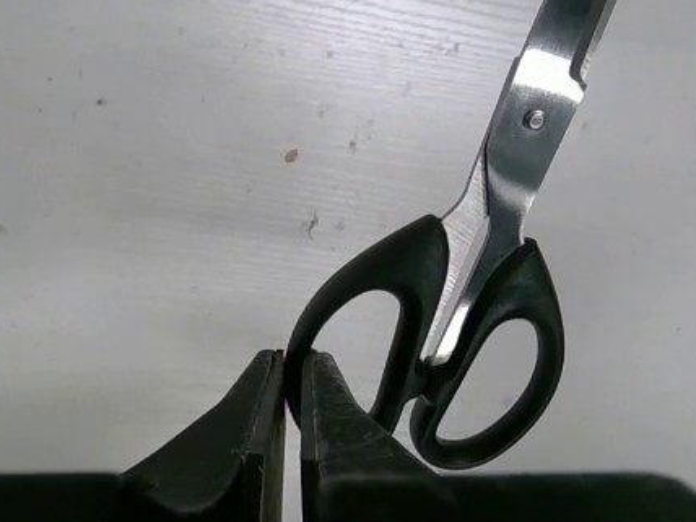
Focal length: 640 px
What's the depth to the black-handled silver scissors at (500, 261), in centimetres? 13.3cm
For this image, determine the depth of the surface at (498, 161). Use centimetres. 12.6cm
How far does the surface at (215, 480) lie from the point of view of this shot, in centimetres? 7.3cm
